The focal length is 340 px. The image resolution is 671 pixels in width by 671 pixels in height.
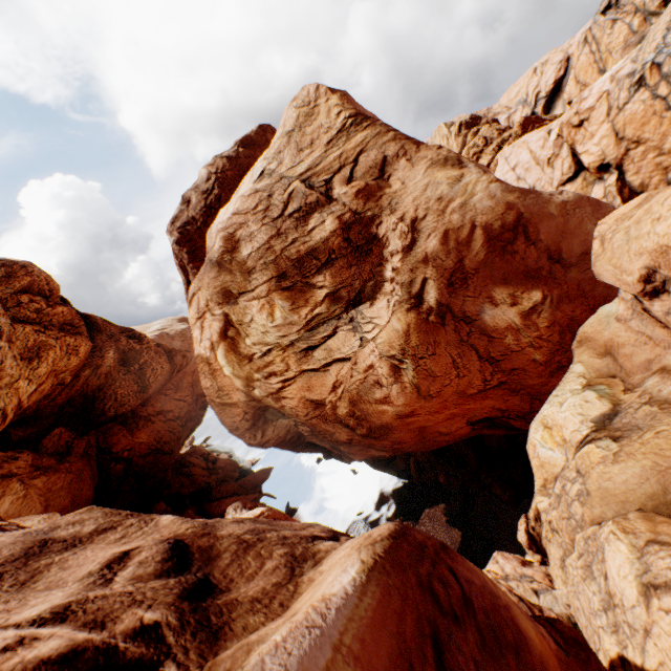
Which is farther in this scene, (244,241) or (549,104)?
(549,104)

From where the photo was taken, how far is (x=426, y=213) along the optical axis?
18.3 metres

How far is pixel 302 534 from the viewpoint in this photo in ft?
18.4

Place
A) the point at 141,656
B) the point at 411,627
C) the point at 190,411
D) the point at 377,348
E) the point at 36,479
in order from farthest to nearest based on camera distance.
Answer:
the point at 190,411, the point at 36,479, the point at 377,348, the point at 411,627, the point at 141,656

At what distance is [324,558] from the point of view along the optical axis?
446cm

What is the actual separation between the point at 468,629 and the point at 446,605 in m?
0.45

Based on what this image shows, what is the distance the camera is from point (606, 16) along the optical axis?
58.6 metres

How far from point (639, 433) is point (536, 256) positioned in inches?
414

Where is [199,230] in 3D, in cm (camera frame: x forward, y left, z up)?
(4278, 1731, 1344)

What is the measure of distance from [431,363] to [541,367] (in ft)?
18.0

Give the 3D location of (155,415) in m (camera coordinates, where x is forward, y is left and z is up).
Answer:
(36.91, 19.78, -8.82)

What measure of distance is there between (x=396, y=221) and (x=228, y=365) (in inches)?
548

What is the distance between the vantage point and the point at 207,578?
3.87 meters

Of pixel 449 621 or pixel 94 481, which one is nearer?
pixel 449 621

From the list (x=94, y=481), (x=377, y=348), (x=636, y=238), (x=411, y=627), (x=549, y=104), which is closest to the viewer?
(x=411, y=627)

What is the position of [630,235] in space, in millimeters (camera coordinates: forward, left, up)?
(8602, -7567, 2567)

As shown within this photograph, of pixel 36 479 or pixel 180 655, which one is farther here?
pixel 36 479

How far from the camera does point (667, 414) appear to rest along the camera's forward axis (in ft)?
27.9

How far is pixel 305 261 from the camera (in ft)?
67.1

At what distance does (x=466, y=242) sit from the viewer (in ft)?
57.0

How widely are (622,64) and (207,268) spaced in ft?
130

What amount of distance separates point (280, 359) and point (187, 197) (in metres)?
35.4

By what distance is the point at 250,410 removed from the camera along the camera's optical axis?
2291 centimetres
